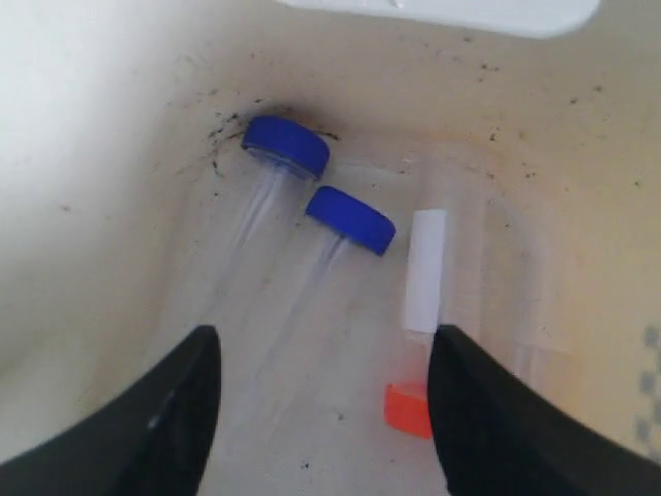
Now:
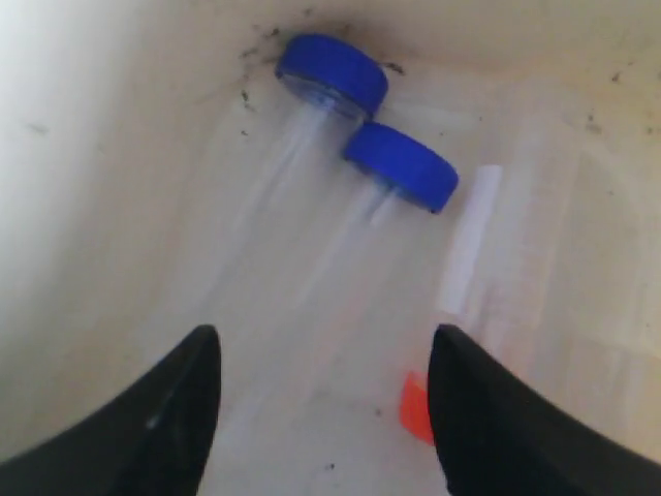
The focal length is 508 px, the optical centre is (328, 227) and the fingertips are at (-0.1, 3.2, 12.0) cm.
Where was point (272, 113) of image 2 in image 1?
[238, 177]
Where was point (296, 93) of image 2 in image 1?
[258, 161]
